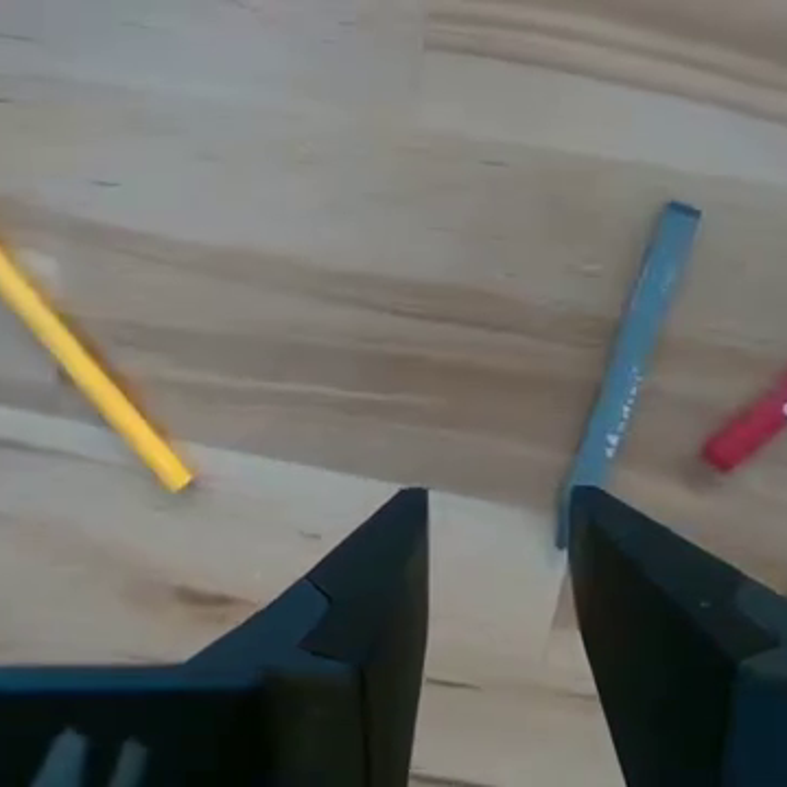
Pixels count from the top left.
In a 180-degree rotated copy of this photo, is the gripper to the left of the grey-blue crayon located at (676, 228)?

no

Turning the camera which way, left or right, would fail to move the grey-blue crayon toward the centre of the frame?

left

